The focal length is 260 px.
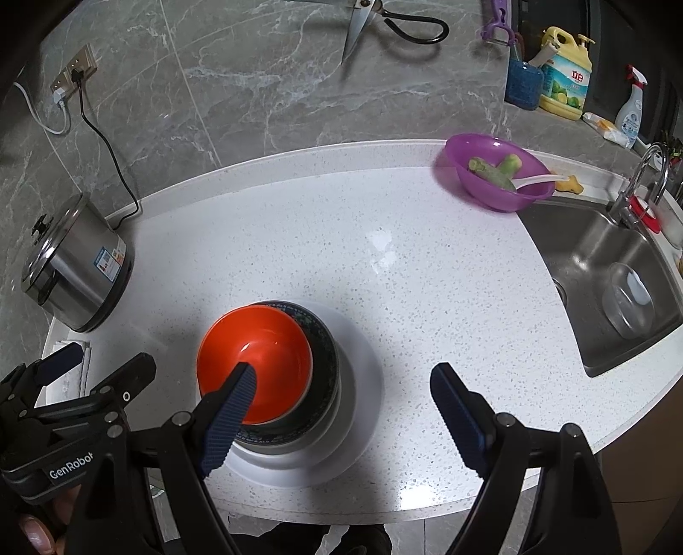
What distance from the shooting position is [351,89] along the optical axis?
0.342 meters

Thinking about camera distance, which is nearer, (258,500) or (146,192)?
(258,500)

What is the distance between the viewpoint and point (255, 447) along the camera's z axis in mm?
212

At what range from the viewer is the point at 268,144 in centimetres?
42.7

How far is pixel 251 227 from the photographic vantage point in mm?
422

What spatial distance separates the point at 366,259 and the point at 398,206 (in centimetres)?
12.5

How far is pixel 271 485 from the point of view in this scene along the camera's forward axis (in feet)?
0.671

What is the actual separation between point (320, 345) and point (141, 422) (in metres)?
0.295

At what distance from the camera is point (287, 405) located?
18.9 cm

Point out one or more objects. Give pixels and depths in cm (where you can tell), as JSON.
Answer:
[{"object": "steel cooker", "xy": [77, 273]}, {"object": "white plate", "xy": [362, 384], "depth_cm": 26.9}, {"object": "orange bowl", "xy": [255, 363]}, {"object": "sink", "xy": [605, 278]}, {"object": "dark patterned bowl", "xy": [324, 363], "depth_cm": 22.3}]

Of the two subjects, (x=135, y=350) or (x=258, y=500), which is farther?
(x=135, y=350)

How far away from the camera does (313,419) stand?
0.206 metres

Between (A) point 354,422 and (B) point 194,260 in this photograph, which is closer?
(A) point 354,422

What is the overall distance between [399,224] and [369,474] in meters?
0.339

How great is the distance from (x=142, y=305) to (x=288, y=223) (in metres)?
0.302

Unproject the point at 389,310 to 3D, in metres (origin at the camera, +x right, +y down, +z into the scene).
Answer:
(0.058, 0.019, 0.311)

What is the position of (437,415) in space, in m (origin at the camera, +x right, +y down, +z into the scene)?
(0.100, 0.126, 0.239)

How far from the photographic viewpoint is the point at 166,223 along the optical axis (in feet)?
1.578
